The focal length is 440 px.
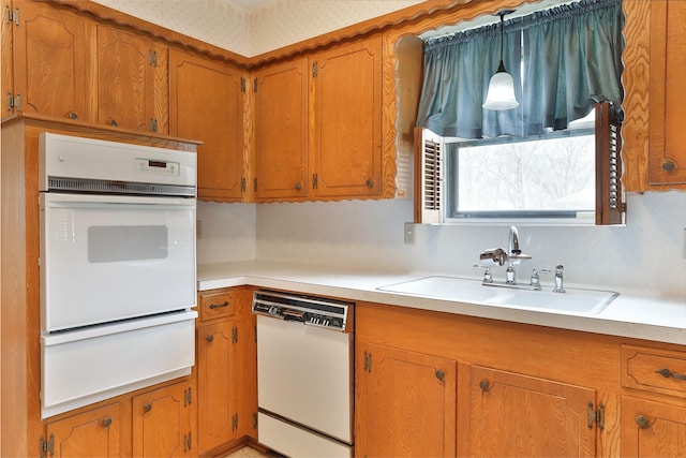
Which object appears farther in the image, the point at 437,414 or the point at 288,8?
the point at 288,8

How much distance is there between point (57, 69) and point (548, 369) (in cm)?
243

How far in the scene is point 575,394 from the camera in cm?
148

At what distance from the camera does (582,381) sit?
4.82 ft

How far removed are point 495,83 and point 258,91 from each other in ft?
4.89

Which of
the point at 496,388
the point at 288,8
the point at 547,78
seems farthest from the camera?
the point at 288,8

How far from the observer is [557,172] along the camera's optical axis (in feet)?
7.11

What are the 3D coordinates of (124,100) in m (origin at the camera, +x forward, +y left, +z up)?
(2.25, 1.12, 0.66)

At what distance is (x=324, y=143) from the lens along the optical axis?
250 centimetres

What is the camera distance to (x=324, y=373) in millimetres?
2096

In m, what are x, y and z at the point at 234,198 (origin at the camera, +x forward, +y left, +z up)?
(2.77, 0.69, 0.19)

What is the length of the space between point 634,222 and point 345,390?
148cm

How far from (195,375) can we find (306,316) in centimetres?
65

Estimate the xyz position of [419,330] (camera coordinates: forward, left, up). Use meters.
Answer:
(1.83, -0.32, -0.43)

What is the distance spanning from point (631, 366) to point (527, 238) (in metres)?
0.87

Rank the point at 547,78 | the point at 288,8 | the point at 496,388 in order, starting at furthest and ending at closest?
the point at 288,8 > the point at 547,78 > the point at 496,388

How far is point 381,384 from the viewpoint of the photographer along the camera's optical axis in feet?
6.35

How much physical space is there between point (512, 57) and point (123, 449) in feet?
8.52

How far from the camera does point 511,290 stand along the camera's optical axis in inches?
81.8

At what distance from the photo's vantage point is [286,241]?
10.2 ft

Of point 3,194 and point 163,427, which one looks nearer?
point 3,194

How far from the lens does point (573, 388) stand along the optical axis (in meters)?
1.48

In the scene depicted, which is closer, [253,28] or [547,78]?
[547,78]
